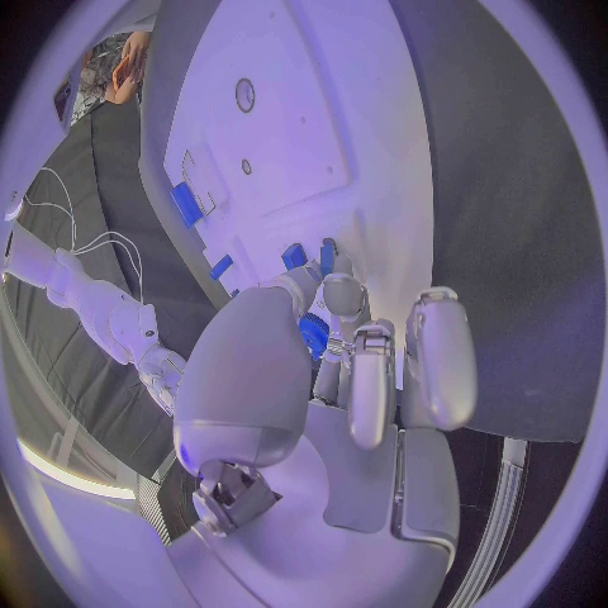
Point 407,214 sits 9.3 cm from the camera.
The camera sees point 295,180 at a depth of 11.6 cm.
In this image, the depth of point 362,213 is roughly 11.1 cm.
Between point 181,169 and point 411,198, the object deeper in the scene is point 181,169.
